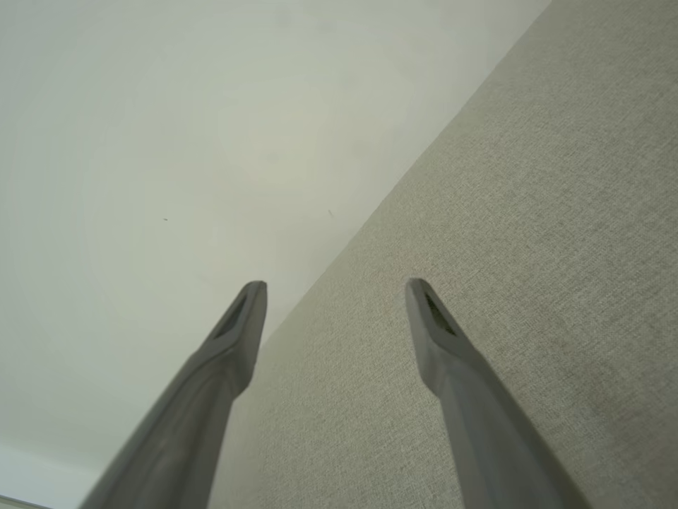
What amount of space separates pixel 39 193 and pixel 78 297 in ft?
0.77

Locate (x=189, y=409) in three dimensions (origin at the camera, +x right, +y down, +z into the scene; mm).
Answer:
(-30, 31, 67)

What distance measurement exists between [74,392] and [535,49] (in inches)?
47.34

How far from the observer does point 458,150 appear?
1.140 ft

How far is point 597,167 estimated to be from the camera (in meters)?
0.20

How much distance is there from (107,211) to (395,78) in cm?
57.3

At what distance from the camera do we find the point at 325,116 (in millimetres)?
595

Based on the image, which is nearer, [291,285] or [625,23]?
[625,23]

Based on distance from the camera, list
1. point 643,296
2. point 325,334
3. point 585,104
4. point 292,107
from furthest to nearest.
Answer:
point 292,107, point 325,334, point 585,104, point 643,296

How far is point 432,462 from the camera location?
0.615 ft

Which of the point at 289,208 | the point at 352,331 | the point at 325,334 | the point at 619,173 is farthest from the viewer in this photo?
the point at 289,208

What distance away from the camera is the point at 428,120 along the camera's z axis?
59.8 cm

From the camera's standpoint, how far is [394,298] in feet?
0.97

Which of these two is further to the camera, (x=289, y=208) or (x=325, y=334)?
(x=289, y=208)

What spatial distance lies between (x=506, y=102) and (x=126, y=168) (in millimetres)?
612

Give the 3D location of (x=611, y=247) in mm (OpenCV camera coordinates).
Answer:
(136, -4, 166)

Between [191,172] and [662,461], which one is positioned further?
[191,172]

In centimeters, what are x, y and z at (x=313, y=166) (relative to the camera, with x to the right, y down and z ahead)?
(-4.4, -15.6, 63.2)

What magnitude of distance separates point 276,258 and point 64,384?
705 mm

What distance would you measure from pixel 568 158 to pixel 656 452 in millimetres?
171

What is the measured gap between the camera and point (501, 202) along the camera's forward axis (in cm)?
24.8

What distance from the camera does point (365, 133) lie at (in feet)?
1.99

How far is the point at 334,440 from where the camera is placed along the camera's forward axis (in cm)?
26.4
